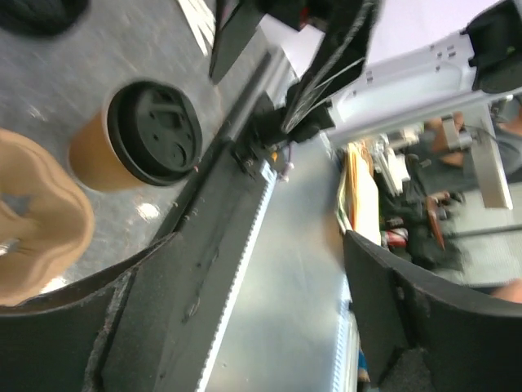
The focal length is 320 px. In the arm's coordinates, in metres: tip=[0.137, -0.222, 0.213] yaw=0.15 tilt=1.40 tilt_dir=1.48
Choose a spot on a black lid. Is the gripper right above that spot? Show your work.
Black lid: pixel (152, 124)
Where the gripper would land: (56, 277)
Offset right in the picture ≈ -0.003 m
Offset up in the picture ≈ 0.104 m
Picture right, in the arm's axes = (cos(yaw), sin(yaw)) = (cos(0.15), sin(0.15)) = (0.989, 0.149)
Picture up, in the arm's axes = (-sin(yaw), cos(yaw)) = (-0.149, 0.989)
Move = offset right × picture right + offset up × picture up = -0.003 × (0.989, 0.149) + 0.104 × (-0.149, 0.989) = (-0.018, 0.102) m
Target = tip + move = (0.137, -0.222) + (-0.018, 0.102) = (0.119, -0.120) m
Length of the move = √((-0.018)² + 0.102²) = 0.104 m
Lined up (within 0.02 m)? 0.104 ≥ 0.02, so no
